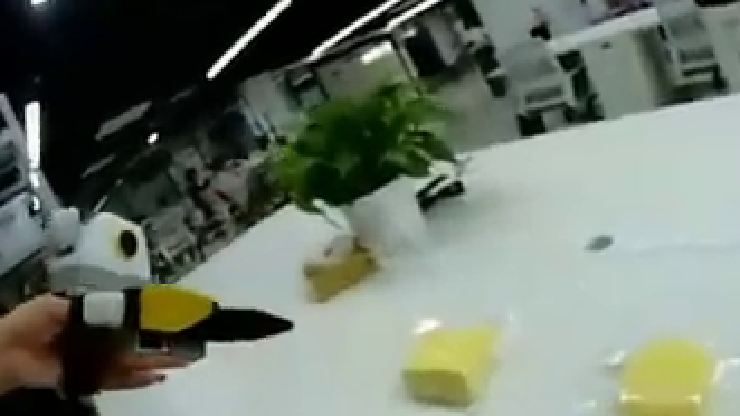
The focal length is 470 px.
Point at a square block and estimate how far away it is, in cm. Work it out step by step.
Location: (452, 363)
Edges: (403, 365), (495, 365)
Span in the image = 495 - 403 = 92 px
Physical span: about 9.5 cm
Distance = focal length * physical span / span in the image = 470 * 9.5 / 92 = 48.5 cm
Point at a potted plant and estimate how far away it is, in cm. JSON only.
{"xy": [361, 155], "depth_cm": 82.4}
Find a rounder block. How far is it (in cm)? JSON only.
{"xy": [667, 388], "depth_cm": 27.4}
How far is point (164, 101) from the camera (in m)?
5.139
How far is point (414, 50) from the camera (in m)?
5.283
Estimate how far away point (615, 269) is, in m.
0.494
